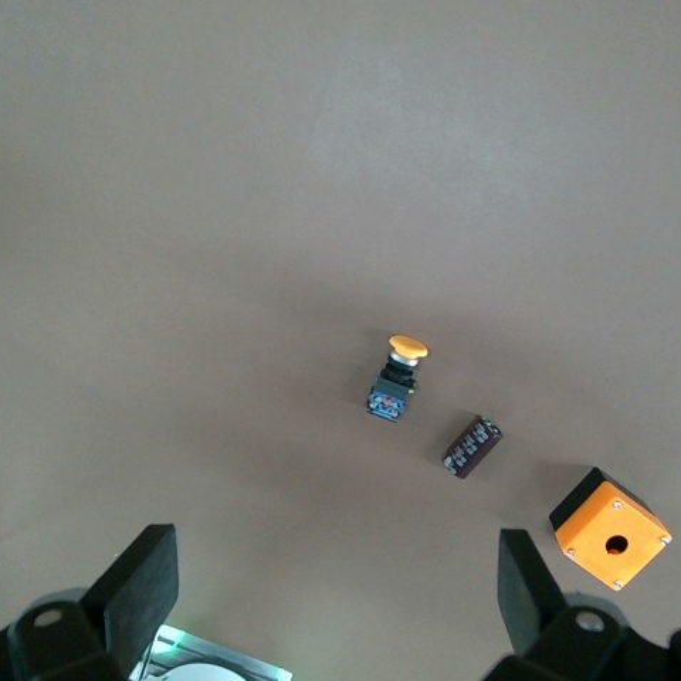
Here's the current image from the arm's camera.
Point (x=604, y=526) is 0.060 m above the tabletop.
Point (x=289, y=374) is 0.000 m above the tabletop.
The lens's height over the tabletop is 0.538 m.
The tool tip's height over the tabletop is 0.395 m.
